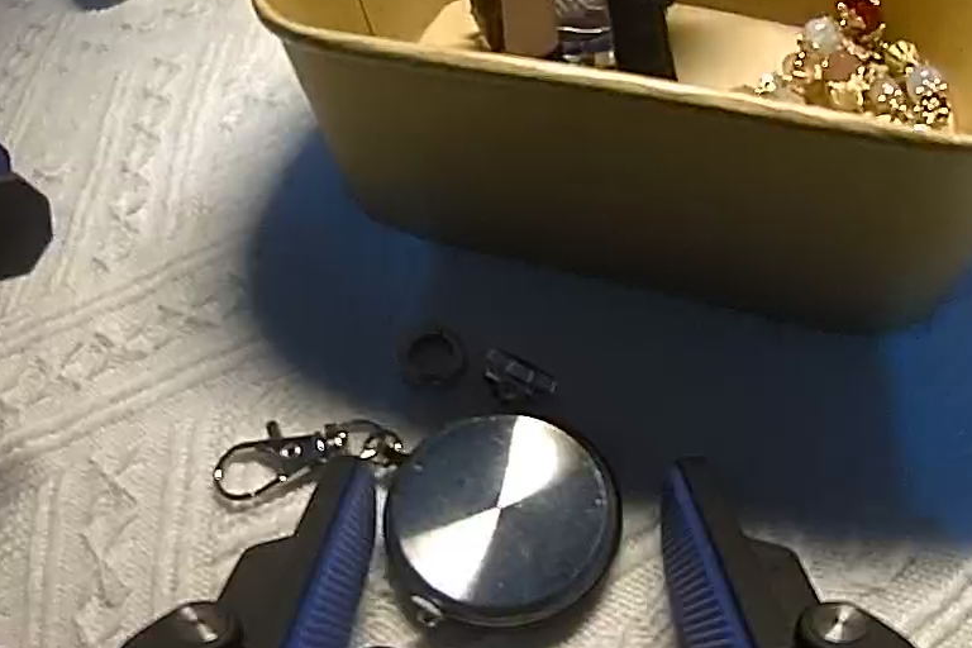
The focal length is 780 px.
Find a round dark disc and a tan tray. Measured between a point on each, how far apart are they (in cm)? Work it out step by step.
Round dark disc: at (504, 511), depth ≈ 11.7 cm
Tan tray: at (694, 186), depth ≈ 12.4 cm
Difference in the image plane ≈ 6.0 cm
Depth difference = 12.4 − 11.7 = 0.7 cm
Straight-line distance = √(difference in the image plane² + depth difference²) = √(6.0² + 0.7²) = 6.0 cm
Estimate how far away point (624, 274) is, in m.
0.154
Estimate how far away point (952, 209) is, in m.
0.110
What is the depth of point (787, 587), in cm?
8.5
